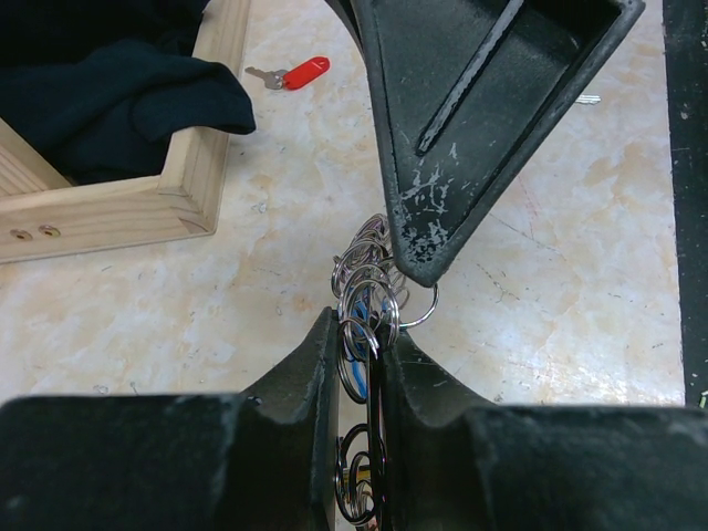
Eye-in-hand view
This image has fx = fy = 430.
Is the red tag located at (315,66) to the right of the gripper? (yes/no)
no
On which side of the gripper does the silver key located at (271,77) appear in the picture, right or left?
left
